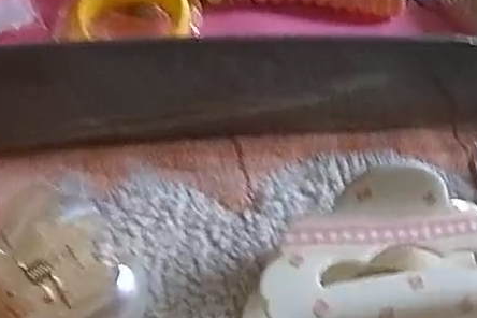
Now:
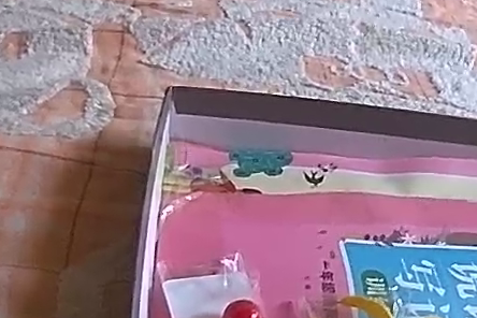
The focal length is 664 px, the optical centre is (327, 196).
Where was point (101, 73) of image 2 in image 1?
out of view
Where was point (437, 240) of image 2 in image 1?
out of view
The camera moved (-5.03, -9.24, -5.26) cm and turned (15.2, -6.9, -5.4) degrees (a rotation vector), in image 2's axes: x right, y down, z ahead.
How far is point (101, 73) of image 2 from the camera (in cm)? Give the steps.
Same point in image 1: out of view, so can't triangulate
Estimated depth ≈ 42.2 cm
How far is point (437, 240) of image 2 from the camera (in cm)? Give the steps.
Same point in image 1: out of view, so can't triangulate
Estimated depth ≈ 36.2 cm
